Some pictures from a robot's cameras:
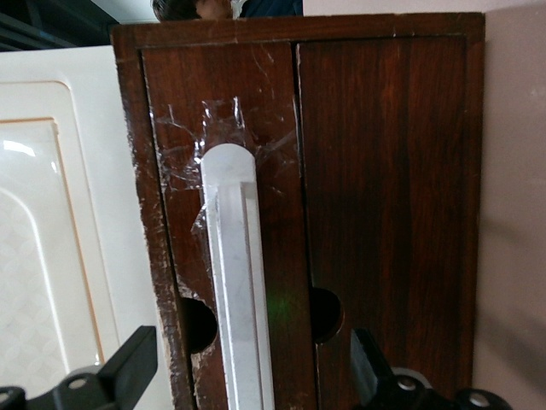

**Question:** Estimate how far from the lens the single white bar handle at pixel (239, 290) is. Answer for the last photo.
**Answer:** About 17.0 centimetres.

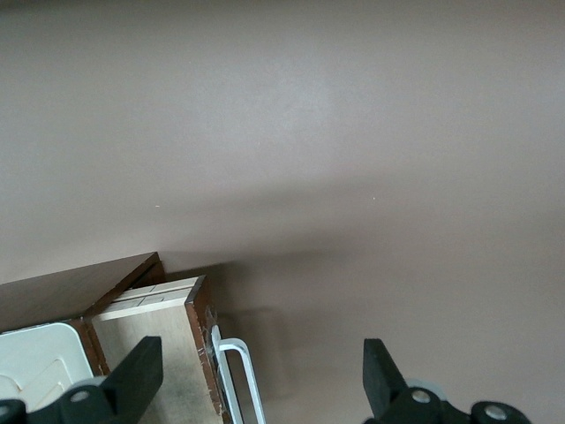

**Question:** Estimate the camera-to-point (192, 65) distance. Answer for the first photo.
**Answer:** Its depth is about 17.6 centimetres.

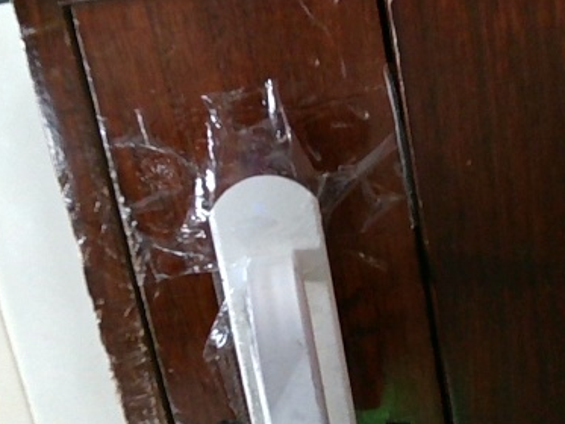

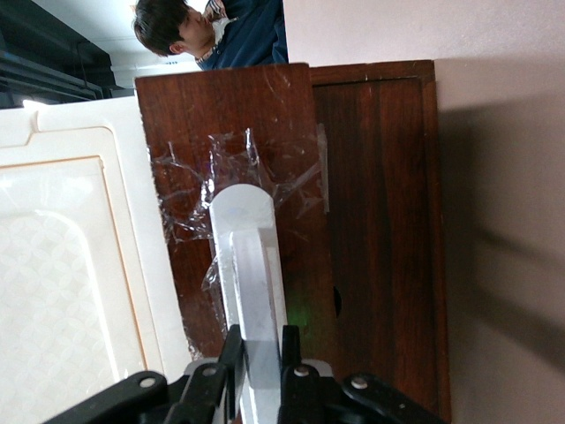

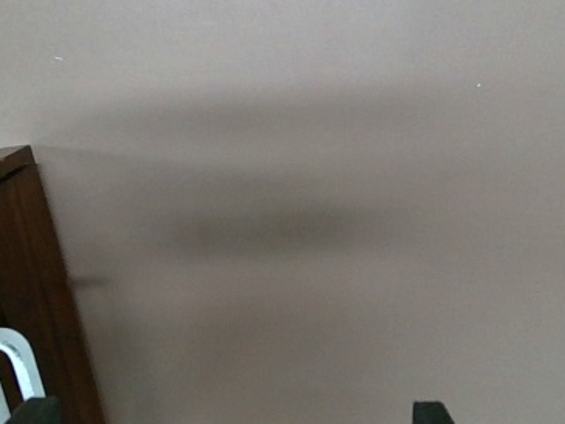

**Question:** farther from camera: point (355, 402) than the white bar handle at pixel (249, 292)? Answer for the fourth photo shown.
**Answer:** Nope.

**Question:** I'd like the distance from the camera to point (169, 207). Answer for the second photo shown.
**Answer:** Looks like 52.3 centimetres.

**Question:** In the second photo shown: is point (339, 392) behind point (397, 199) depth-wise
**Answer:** Yep.

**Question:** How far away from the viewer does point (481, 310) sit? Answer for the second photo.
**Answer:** It's roughly 56.9 centimetres from the lens.

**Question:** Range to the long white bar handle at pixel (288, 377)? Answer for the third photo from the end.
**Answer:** It's about 14.0 centimetres away.

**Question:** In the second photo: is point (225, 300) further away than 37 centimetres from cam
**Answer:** Yep.

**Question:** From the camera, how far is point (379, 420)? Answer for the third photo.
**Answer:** Roughly 17.6 centimetres.

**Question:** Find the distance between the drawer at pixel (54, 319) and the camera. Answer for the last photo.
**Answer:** 49.1 centimetres.

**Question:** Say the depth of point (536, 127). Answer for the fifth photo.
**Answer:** Point (536, 127) sits about 48.0 centimetres away.

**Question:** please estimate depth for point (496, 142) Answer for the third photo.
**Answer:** Roughly 16.3 centimetres.

